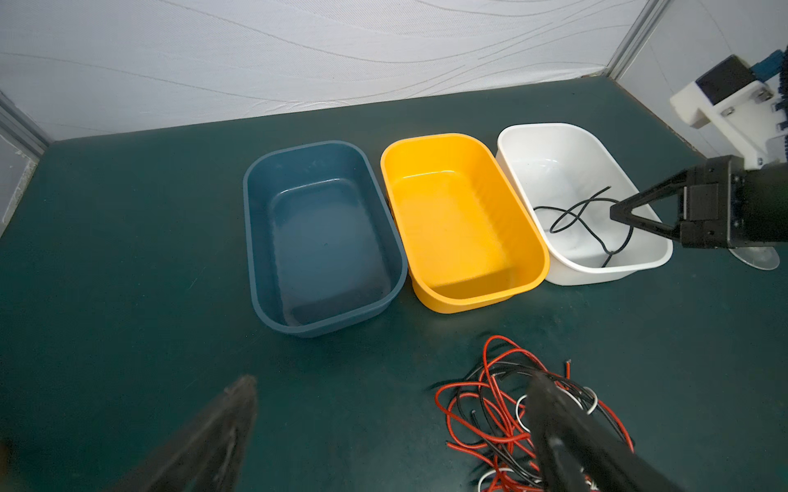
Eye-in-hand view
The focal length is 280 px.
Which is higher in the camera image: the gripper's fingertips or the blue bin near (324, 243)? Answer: the blue bin near (324, 243)
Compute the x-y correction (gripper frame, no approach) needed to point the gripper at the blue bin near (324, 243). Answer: left: 9.0 cm / down: 8.9 cm
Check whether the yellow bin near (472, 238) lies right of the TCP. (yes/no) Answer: yes
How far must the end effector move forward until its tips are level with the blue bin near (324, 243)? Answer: 27.4 cm
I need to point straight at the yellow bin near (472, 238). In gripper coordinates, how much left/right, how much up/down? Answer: right: 11.8 cm / down: 9.0 cm
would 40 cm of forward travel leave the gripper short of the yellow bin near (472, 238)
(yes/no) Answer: no
